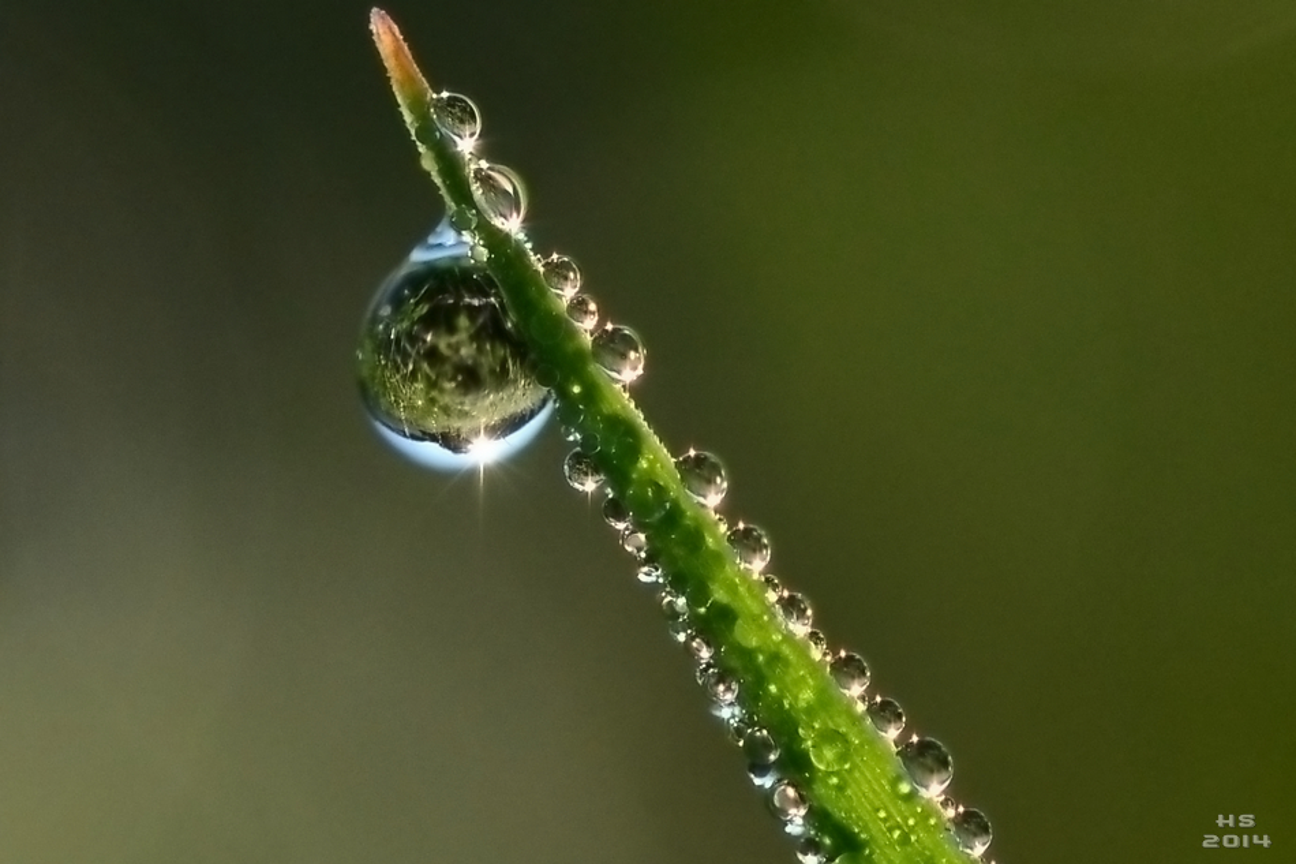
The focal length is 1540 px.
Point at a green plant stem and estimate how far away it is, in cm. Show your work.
Position in the image: (692, 549)
Opposite edges: (378, 10), (903, 863)
Span in pixels = sqrt((903 - 378)^2 + (863 - 10)^2) = 1002 px
Physical span ≈ 1.2 cm
Distance from the camera = focal length * physical span / span in pixels = 1540 * 1.2 / 1002 = 1.8 cm
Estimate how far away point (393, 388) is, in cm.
2.8
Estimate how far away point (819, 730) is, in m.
0.019
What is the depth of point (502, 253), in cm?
2.0
